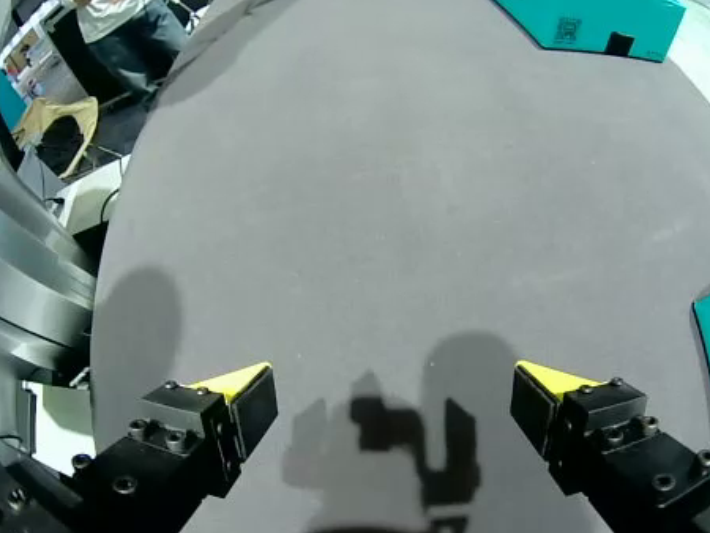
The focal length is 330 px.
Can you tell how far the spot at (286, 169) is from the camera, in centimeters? 32.2 centimeters.
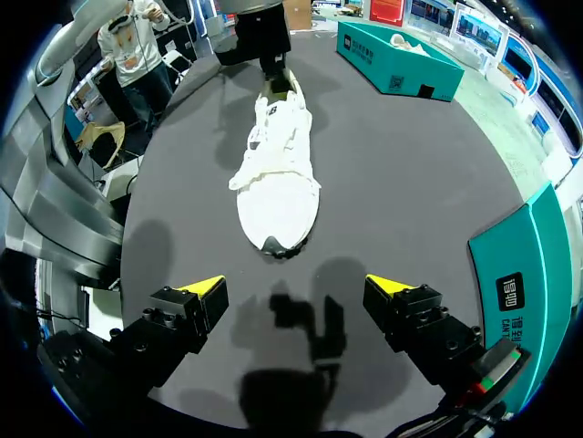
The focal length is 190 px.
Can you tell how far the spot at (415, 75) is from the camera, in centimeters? 33.6 centimeters.
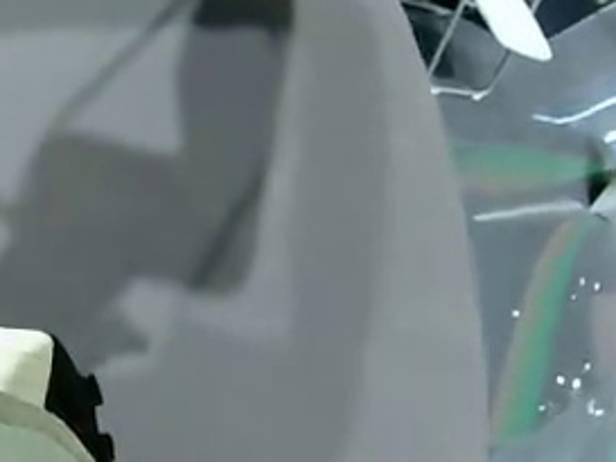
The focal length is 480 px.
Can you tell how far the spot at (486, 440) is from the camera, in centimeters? 53.3 centimeters.
